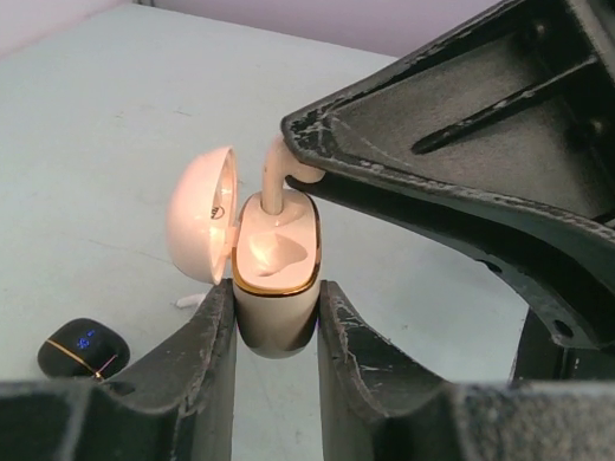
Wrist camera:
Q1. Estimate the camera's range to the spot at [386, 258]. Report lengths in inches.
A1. approximately 15.8 inches

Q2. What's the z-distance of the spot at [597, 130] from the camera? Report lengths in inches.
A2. approximately 5.3 inches

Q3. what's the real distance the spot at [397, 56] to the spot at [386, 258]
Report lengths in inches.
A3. approximately 16.3 inches

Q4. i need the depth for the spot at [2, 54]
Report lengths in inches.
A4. approximately 26.7 inches

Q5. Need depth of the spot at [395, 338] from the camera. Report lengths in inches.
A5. approximately 13.6 inches

